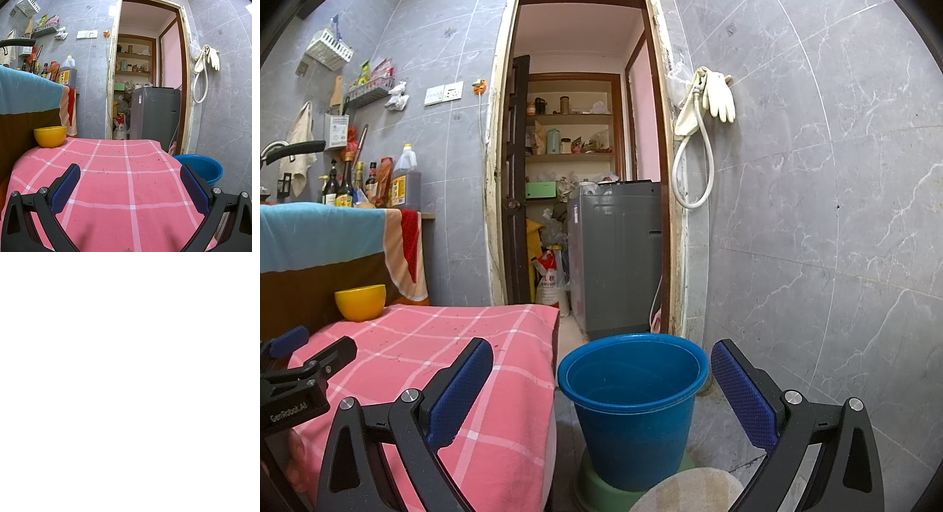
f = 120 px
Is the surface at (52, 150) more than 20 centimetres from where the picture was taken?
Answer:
yep
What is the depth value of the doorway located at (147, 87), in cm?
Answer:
Looks like 116.4 centimetres.
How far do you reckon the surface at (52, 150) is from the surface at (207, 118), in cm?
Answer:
~104.9 centimetres
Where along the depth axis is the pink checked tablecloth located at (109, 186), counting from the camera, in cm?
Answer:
About 19.9 centimetres from the camera.
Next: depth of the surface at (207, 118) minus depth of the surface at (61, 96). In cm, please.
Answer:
About 35.9 centimetres.
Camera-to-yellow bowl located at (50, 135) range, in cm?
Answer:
31.4 centimetres.
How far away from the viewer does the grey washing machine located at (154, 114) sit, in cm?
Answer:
Looks like 123.2 centimetres.
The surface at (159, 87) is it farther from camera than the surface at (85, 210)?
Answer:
yep
